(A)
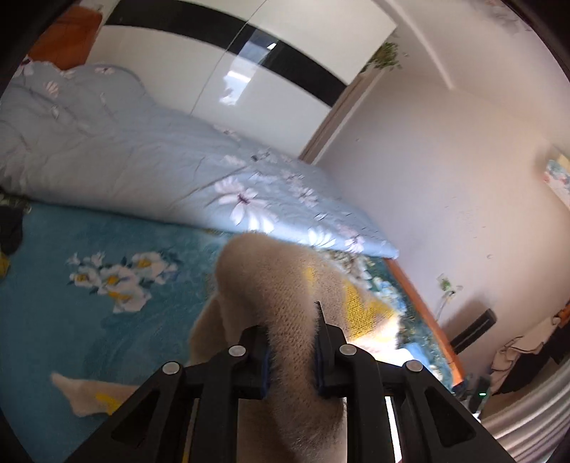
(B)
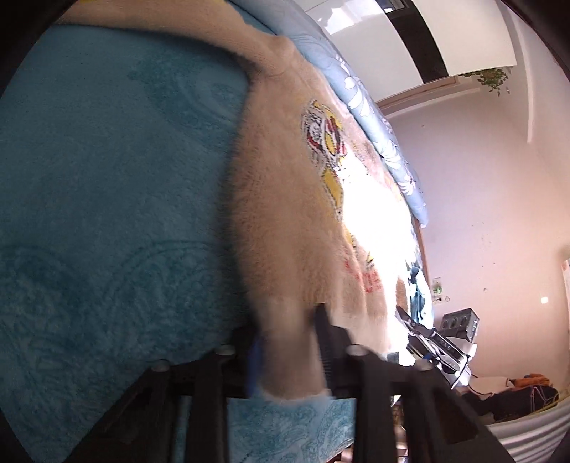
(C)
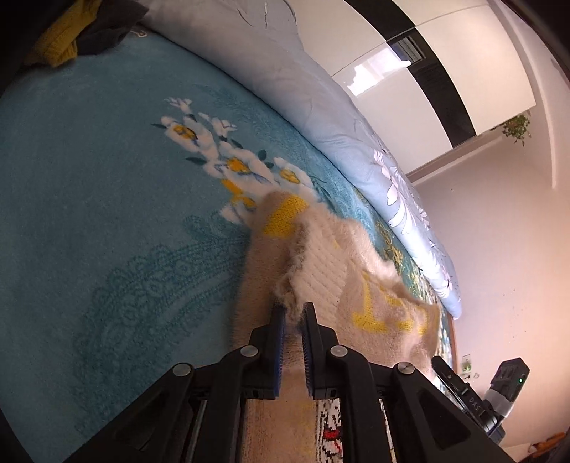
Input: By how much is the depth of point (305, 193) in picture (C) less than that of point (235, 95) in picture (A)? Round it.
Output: 102 cm
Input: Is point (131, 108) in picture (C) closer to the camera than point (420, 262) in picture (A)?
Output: Yes
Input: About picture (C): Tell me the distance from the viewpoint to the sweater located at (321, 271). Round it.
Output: Approximately 14 cm
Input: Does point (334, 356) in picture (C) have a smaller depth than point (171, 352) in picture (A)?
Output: Yes
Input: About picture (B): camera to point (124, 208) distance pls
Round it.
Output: Approximately 6 cm
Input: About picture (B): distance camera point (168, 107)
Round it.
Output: Approximately 8 cm
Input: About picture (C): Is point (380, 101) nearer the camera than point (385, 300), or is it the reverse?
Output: Point (385, 300)
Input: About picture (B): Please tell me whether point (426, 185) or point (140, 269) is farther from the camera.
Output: Point (426, 185)
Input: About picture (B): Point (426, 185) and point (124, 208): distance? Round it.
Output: Approximately 275 cm
